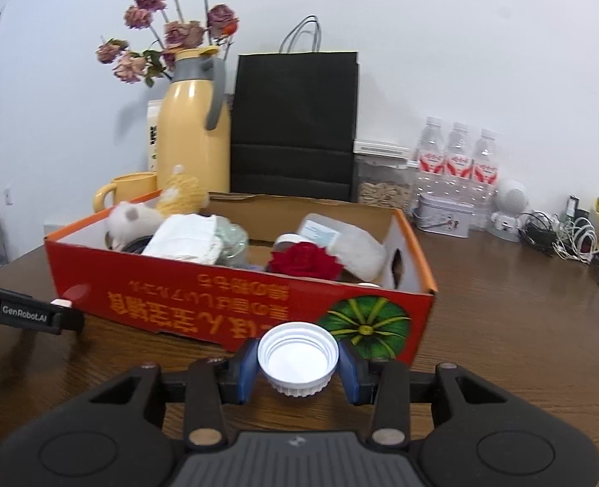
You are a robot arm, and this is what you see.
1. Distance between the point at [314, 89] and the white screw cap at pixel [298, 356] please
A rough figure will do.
542 mm.
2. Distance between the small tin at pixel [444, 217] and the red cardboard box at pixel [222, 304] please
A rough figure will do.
478 mm.
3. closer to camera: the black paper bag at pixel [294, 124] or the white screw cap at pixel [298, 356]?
The white screw cap.
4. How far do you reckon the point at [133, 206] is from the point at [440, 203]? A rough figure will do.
498 mm.
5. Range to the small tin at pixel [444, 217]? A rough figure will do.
538 mm.
